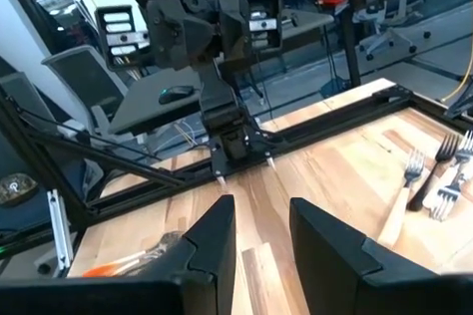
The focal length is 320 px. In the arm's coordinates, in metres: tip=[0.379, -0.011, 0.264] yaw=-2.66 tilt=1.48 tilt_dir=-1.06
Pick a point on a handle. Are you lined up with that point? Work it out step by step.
Handle: at (391, 229)
Going straight down, the gripper lands: below the picture
Offset right in the picture ≈ 0.109 m
Offset up in the picture ≈ 0.244 m
Picture right, in the arm's axes = (cos(yaw), sin(yaw)) = (cos(-2.66), sin(-2.66)) = (-0.886, -0.463)
Picture up, in the arm's axes = (-sin(yaw), cos(yaw)) = (0.463, -0.886)
Move = offset right · picture right + offset up · picture up = 0.109 · (-0.886, -0.463) + 0.244 · (0.463, -0.886) = (0.016, -0.267) m
New position = tip + move = (0.379, -0.011) + (0.016, -0.267) = (0.395, -0.278) m
Length of the move = √(0.016² + (-0.267)²) = 0.267 m
Lined up (within 0.02 m)? 0.267 ≥ 0.02, so no
